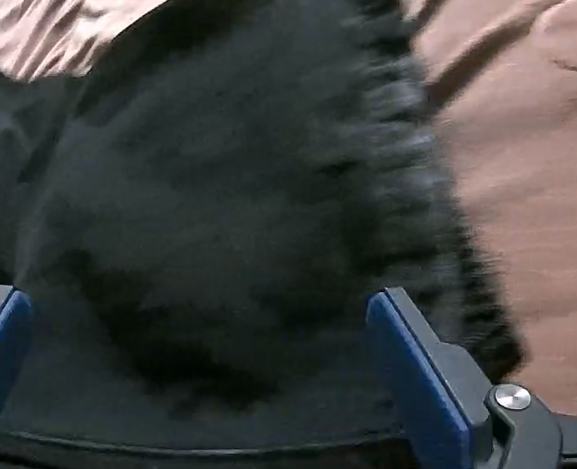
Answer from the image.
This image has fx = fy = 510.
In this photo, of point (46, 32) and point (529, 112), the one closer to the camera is point (529, 112).
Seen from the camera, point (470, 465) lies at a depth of 3.0 inches.
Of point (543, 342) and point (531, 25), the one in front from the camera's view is point (543, 342).
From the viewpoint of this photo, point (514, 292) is 8.0 inches away.
